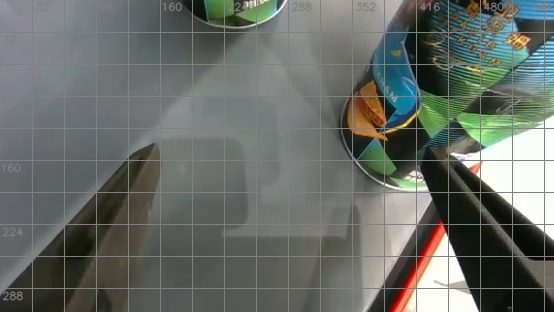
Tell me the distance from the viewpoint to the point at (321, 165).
~0.168 meters
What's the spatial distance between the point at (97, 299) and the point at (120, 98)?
~0.130 meters
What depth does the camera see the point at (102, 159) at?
~0.166 meters
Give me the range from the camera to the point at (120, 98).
~0.180 meters
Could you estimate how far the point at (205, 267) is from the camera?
~0.146 meters
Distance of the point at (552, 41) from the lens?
~0.081 meters
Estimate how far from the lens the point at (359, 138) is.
~0.156 meters
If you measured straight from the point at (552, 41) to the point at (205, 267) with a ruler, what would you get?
~0.138 meters
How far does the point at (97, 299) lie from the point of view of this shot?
~0.076 meters
